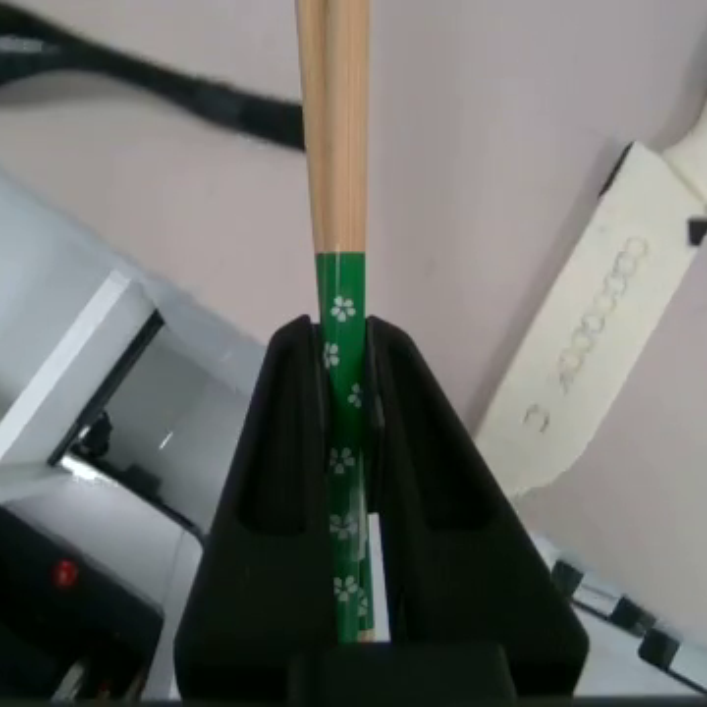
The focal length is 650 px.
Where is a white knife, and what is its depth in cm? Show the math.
Pixel: (594, 325)
Edges: (595, 210), (690, 262)
Apparent span = sqrt((690 - 595)^2 + (262 - 210)^2) = 108 px
Actual span: about 4.0 cm
Distance from the camera = focal length * actual span / apparent span = 650 * 4.0 / 108 = 24.1 cm
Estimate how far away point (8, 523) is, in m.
0.750
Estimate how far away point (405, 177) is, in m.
0.240
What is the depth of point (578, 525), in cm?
23.7
